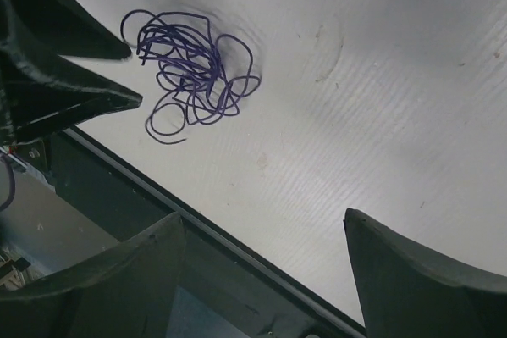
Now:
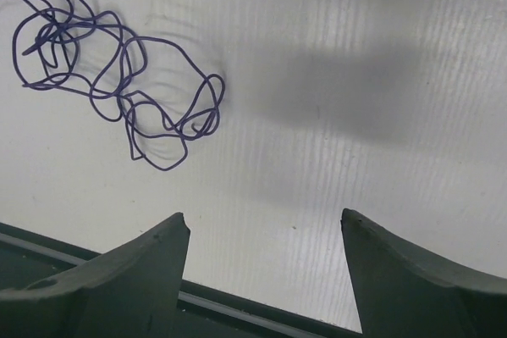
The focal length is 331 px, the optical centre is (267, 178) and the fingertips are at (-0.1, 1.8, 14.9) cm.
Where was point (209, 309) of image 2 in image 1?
[245, 260]
